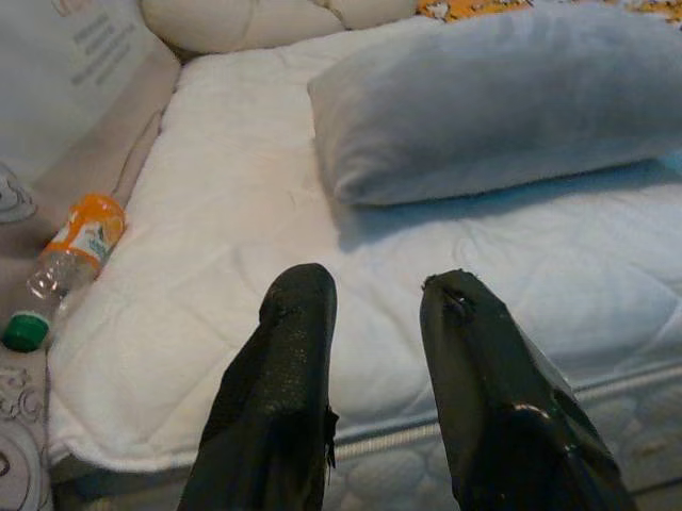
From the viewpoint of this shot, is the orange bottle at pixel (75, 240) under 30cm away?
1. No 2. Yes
1
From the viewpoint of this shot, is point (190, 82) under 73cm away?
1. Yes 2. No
2
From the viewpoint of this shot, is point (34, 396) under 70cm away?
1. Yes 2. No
1
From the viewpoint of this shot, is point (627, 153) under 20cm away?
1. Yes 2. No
2
